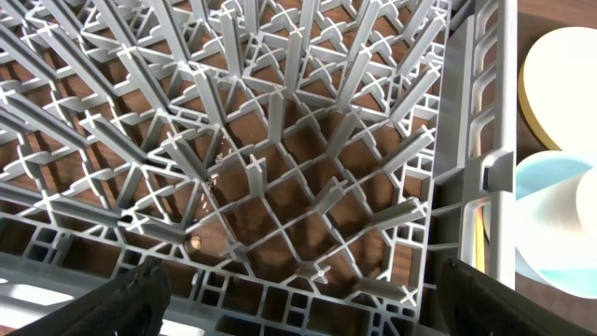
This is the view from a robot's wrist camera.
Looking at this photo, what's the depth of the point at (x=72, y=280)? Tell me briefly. The point at (x=72, y=280) appears at a camera distance of 0.211 metres.
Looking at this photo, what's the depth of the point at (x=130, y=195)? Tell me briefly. The point at (x=130, y=195) appears at a camera distance of 0.257 metres.
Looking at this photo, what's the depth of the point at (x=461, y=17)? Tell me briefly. The point at (x=461, y=17) appears at a camera distance of 0.318 metres.
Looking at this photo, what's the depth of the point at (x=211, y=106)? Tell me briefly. The point at (x=211, y=106) appears at a camera distance of 0.247 metres.
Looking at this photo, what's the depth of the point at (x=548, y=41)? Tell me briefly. The point at (x=548, y=41) appears at a camera distance of 0.336 metres.
